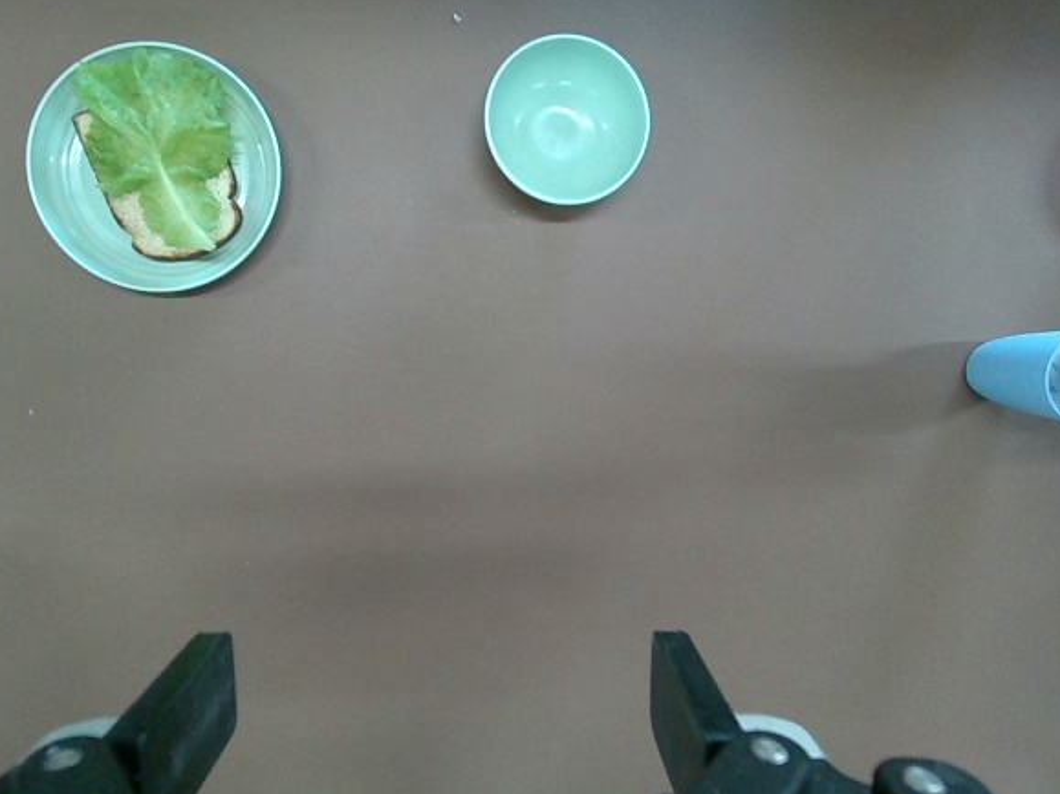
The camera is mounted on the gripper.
> narrower than 58 millimetres, the mint-green ceramic bowl at (566,110)? Write 1 for yes and 0 for no.
0
> I'd like the distance from the camera to the mint-green ceramic bowl at (566,110). (in mm) A rough figure will do.
605 millimetres.
